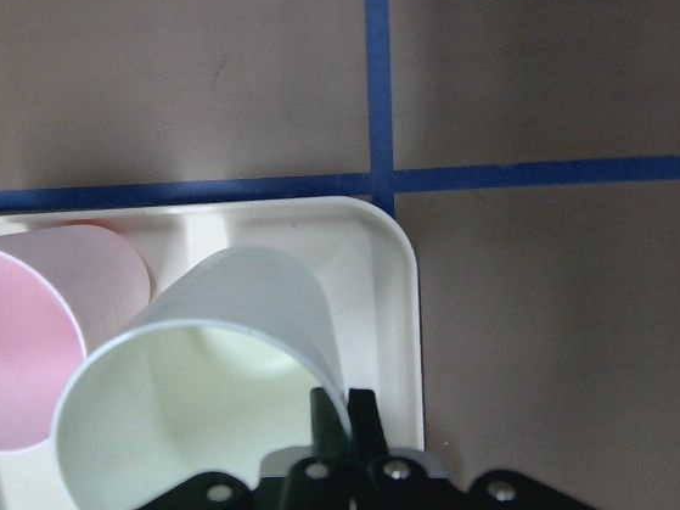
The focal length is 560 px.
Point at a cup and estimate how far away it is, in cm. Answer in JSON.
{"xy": [202, 388], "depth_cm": 21.4}
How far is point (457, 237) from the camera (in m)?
0.25
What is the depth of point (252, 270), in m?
0.19
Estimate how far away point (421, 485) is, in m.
0.11
